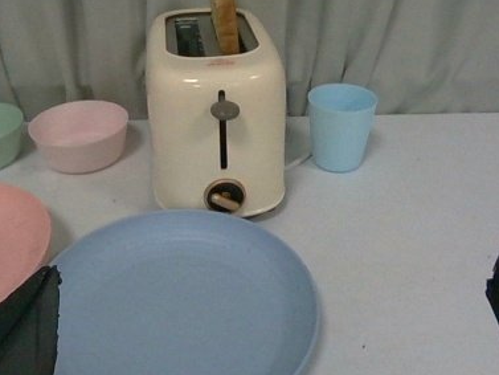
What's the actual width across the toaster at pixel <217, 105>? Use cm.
About 12.6 cm.
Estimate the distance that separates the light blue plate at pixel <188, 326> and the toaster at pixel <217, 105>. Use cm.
About 18.0 cm.
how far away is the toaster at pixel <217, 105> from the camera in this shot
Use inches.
About 17.6 in.
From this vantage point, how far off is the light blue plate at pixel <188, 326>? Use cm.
About 41.0 cm.
